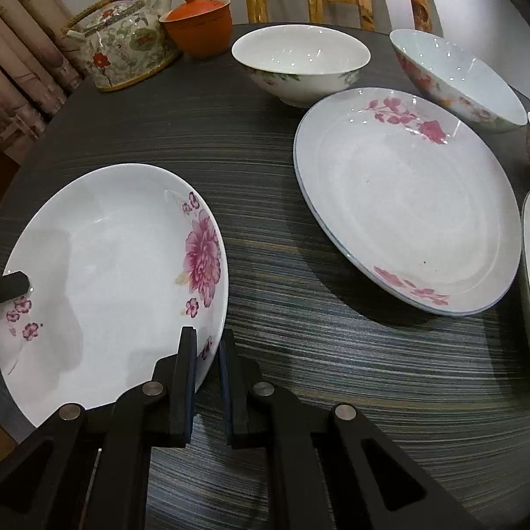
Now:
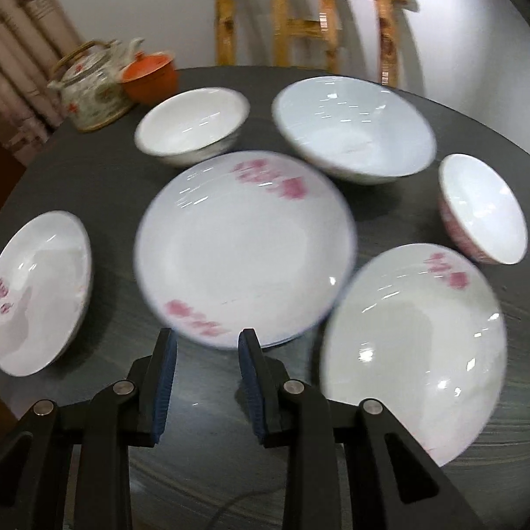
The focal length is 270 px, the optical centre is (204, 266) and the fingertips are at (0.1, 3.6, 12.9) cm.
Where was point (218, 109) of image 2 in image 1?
[318, 47]
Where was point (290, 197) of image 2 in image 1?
[436, 140]
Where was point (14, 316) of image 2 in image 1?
[48, 340]
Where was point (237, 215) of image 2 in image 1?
[392, 156]
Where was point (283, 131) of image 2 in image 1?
[422, 68]
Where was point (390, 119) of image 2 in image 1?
[479, 74]
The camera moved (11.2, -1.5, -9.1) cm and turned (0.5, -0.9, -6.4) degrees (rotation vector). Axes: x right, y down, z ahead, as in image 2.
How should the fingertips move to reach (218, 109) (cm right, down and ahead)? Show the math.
Match in image 1: (318, 47)
Lens distortion: too large to triangulate
Estimated depth ≈ 25.3 cm
Right of the camera ≈ 1.4 cm
Down from the camera ≈ -16.8 cm
From the fingertips = (right, down, depth) - fingertips = (1.4, -16.8, 25.3) - (0.1, 3.6, 12.9) = (1.3, -20.4, 12.4) cm
Between the fingers? no
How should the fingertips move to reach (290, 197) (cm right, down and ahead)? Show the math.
Match in image 1: (436, 140)
Lens distortion: too large to triangulate
Estimated depth ≈ 22.3 cm
Right of the camera ≈ 7.5 cm
Down from the camera ≈ -6.1 cm
From the fingertips = (right, down, depth) - fingertips = (7.5, -6.1, 22.3) - (0.1, 3.6, 12.9) = (7.4, -9.7, 9.4) cm
Between the fingers? no
